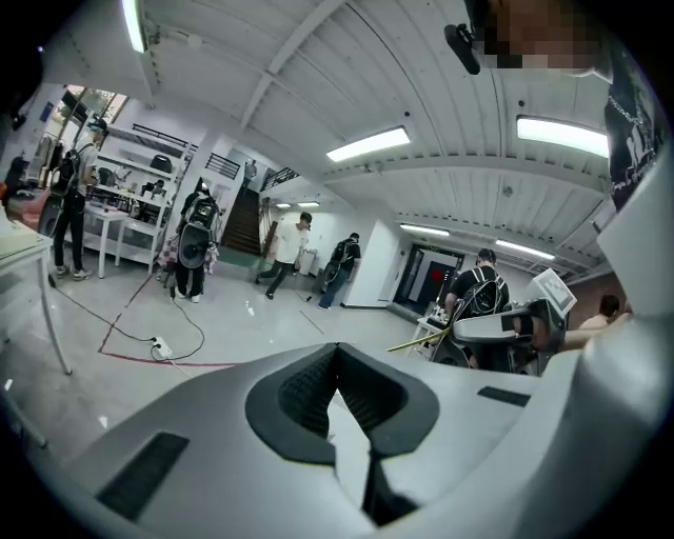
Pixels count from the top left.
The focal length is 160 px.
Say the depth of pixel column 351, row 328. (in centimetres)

283.1

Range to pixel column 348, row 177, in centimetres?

289.0

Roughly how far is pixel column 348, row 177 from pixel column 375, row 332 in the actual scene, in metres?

3.162

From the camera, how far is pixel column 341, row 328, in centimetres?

268.2

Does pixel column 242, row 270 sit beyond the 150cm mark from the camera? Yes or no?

yes

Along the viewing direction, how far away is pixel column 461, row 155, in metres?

1.443

